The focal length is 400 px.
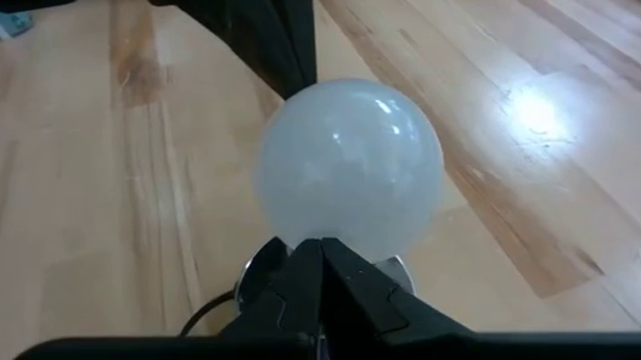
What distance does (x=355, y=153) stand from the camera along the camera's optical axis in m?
0.114

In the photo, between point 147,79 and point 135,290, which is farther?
point 147,79

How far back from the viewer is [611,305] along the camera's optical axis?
0.746 feet

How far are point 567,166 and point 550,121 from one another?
4.7cm

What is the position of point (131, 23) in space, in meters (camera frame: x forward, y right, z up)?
(0.415, -0.204, 0.169)

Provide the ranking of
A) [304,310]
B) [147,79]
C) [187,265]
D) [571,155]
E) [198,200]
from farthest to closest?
[147,79] > [571,155] > [198,200] > [187,265] > [304,310]

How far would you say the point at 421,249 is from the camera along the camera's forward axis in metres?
0.248

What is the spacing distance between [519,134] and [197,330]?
269 millimetres

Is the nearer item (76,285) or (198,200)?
(76,285)

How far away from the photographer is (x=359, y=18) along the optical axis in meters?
0.420

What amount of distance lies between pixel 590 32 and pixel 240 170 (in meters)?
0.369

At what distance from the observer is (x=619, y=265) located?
0.798 feet

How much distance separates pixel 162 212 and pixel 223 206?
42 mm

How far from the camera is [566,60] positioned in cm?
37.4

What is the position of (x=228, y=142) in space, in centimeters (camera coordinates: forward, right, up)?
(30.5, -7.2, 2.9)

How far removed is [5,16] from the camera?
0.382 meters

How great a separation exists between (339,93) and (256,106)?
8.80 inches

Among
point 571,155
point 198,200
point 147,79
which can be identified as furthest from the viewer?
point 147,79

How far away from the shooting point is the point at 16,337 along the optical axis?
8.16 inches

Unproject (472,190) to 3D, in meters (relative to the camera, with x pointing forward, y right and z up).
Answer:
(0.278, 0.103, -0.007)

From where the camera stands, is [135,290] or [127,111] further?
[127,111]

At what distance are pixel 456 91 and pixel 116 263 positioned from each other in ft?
0.966

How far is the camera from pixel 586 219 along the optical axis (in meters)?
0.264
